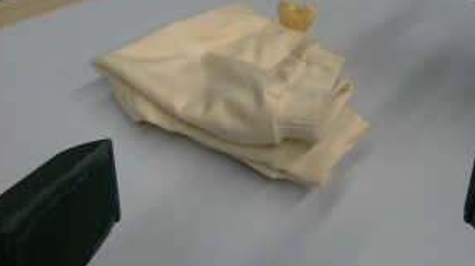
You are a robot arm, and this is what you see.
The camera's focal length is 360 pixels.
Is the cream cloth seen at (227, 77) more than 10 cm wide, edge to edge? yes
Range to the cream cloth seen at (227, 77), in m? 0.262
